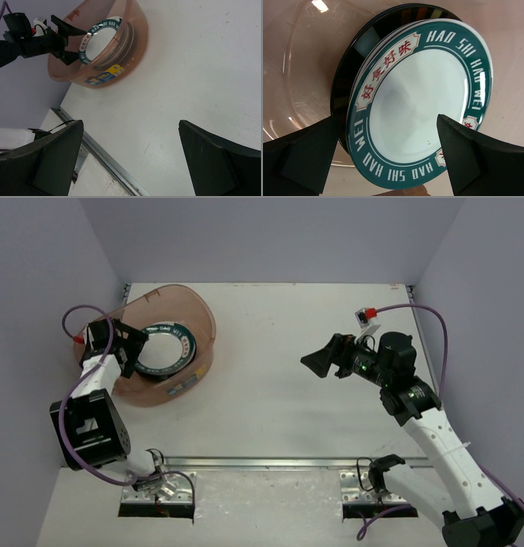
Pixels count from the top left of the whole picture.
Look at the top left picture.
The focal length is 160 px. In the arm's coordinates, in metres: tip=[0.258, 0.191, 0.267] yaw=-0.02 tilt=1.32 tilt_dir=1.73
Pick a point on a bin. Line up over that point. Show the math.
Bin: at (130, 53)
Spot straight below the gripper: (202, 150)
Gap right in the image ≈ -0.146 m
Gap up in the image ≈ 0.296 m
Image right, in the arm's axes = (cos(yaw), sin(yaw)) = (cos(-0.02), sin(-0.02)) = (1.000, -0.020)
Image up, in the arm's axes = (-sin(yaw), cos(yaw)) = (0.020, 1.000)
Move = gap right * image right + gap up * image up = -0.146 * (1.000, -0.020) + 0.296 * (0.020, 1.000) = (-0.140, 0.299) m
New position = tip + move = (0.258, 0.191) + (-0.140, 0.299) = (0.118, 0.490) m
Distance to move = sqrt((-0.140)^2 + 0.299^2) = 0.330 m
Already lined up (within 0.02 m)? 0.330 >= 0.02, so no
